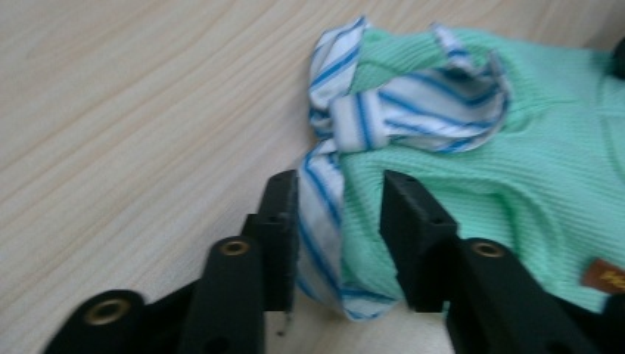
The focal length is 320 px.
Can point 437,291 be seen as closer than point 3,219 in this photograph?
Yes

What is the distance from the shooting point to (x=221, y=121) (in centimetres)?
15.7

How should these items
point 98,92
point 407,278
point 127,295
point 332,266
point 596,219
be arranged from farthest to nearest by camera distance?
point 98,92 → point 596,219 → point 332,266 → point 407,278 → point 127,295

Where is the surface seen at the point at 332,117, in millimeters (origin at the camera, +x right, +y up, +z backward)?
(8, 25, -131)

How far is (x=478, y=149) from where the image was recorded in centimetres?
14.0

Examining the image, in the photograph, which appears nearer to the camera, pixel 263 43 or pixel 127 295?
pixel 127 295

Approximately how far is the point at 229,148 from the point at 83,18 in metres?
0.120

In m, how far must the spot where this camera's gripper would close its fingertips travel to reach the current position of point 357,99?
0.044

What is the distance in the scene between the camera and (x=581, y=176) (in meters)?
0.138

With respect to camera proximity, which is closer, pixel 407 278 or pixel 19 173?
pixel 407 278

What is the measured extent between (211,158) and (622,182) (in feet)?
0.614

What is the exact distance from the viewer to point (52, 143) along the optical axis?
0.484ft

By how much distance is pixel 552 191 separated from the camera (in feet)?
0.437

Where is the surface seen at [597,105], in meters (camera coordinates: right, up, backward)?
(0.149, 0.038, -0.166)

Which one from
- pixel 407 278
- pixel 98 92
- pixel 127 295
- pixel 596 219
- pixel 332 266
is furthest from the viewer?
pixel 98 92

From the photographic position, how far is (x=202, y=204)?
14.0 centimetres

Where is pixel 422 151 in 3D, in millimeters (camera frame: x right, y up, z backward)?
(47, 11, -139)

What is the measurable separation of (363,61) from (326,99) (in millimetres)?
38

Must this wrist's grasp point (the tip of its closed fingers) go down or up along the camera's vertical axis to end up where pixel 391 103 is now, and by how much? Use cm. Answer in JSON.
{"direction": "up", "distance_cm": 4.0}

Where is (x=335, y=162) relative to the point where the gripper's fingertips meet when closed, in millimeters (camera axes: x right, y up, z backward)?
(-1, 13, -8)

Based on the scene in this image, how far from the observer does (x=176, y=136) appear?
0.152 metres

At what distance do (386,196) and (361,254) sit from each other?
0.030 metres

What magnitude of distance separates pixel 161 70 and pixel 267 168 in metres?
0.081

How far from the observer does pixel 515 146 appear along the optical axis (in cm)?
14.1

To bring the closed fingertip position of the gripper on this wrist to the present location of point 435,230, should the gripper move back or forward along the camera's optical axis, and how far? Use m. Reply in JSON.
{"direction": "back", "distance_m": 0.041}

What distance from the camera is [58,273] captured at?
0.413 ft

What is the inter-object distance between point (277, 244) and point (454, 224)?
0.040 meters
